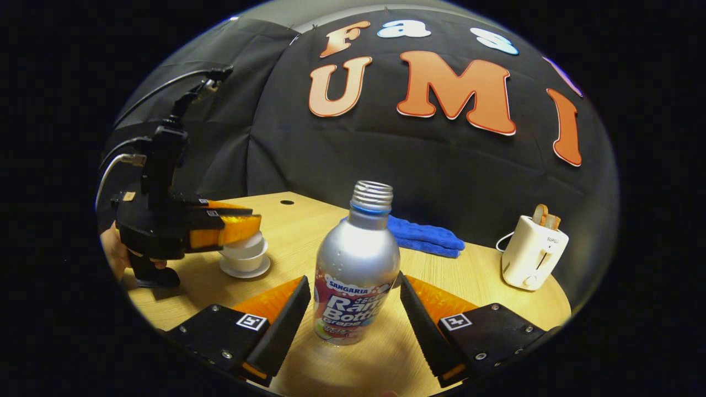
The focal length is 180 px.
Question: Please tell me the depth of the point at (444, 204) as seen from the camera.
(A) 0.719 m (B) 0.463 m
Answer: (B) 0.463 m

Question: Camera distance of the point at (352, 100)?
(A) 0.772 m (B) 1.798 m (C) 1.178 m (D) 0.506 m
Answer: (D) 0.506 m

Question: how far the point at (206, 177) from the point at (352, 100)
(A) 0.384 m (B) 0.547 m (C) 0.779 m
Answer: (C) 0.779 m

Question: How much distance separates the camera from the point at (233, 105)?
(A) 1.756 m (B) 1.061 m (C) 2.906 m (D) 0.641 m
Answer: (D) 0.641 m

